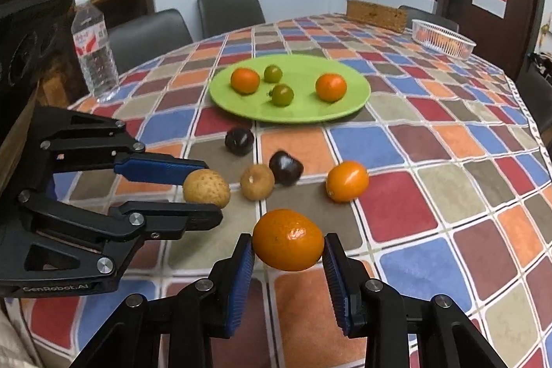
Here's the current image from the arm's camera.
Scanning this photo from top to bottom, which of the orange citrus fruit @ [288, 241] or the brown fruit @ [257, 179] do you reach last? The orange citrus fruit
Suppose a radar at the camera lens pinged once. Would the echo off the orange citrus fruit @ [288, 241] arrive after the echo off the brown fruit @ [257, 179]? No
If x were measured leftward from the right edge, which of the wicker box @ [387, 17] and the image centre would have the higher x, the centre or the object? The centre
Is a small leftward camera yaw a good way to centre the wicker box @ [387, 17]? No
